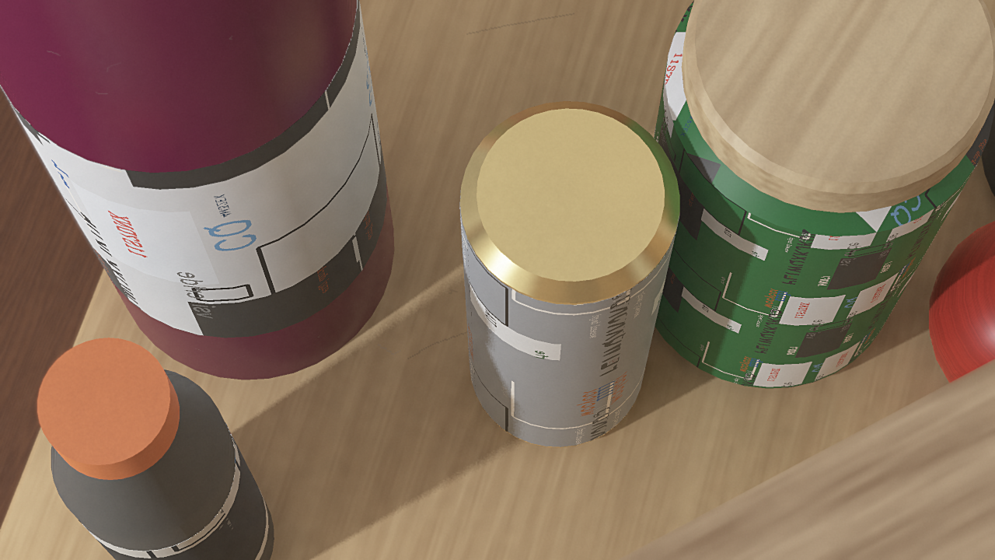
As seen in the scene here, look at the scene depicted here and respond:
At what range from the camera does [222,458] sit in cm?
45.1

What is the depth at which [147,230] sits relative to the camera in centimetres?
45.2

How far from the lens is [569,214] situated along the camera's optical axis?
436 mm

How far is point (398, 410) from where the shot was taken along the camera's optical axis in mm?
558

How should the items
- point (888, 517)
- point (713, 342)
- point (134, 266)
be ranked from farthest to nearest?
point (713, 342)
point (134, 266)
point (888, 517)

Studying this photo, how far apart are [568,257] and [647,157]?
0.032 metres

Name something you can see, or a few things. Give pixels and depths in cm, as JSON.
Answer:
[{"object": "jar", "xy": [812, 172], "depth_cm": 42.4}, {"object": "bottle", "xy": [148, 459], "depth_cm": 41.7}]

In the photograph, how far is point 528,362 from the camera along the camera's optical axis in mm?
479

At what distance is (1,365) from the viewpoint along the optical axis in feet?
4.439

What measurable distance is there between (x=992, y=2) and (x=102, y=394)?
34.0cm

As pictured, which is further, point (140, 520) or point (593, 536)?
point (593, 536)

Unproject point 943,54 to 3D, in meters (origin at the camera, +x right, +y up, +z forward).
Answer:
(0.106, 0.054, 0.435)

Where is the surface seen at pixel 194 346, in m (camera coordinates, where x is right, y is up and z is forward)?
(-0.089, -0.020, 0.538)

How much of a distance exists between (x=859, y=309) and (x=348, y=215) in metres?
0.141

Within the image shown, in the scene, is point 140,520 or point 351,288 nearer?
point 140,520

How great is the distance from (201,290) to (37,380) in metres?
0.901

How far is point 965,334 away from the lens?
52.0 cm

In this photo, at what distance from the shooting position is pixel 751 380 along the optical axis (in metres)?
0.549
